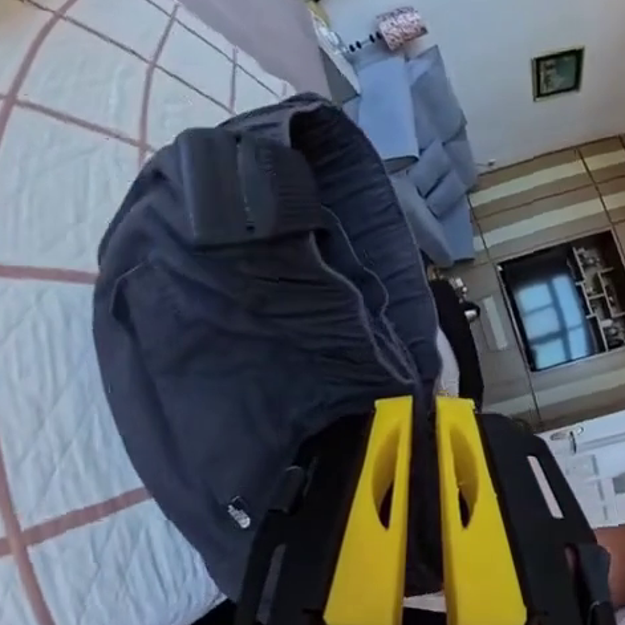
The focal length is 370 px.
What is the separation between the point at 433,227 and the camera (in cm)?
261.6

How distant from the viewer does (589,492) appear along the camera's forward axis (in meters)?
1.39

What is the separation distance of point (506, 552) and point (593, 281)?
4.02m

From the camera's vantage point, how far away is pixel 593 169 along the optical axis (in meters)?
2.98

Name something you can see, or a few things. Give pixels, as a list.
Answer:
- black cargo shorts [260,327]

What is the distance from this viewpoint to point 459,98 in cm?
244.3

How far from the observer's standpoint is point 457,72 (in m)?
2.19

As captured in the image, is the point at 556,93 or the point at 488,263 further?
the point at 488,263

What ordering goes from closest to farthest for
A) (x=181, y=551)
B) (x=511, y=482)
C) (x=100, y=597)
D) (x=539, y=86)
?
(x=511, y=482), (x=100, y=597), (x=181, y=551), (x=539, y=86)

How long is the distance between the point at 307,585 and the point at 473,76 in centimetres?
296.5

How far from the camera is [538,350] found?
309.3 centimetres

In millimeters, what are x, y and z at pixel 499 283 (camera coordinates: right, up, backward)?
(1733, 340, -3261)

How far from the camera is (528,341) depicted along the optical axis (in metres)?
3.15

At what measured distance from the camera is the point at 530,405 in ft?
9.78

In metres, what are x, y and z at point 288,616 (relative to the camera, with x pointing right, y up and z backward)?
(-0.008, -0.054, -0.054)

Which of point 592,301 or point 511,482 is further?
point 592,301

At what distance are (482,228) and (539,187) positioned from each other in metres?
0.75
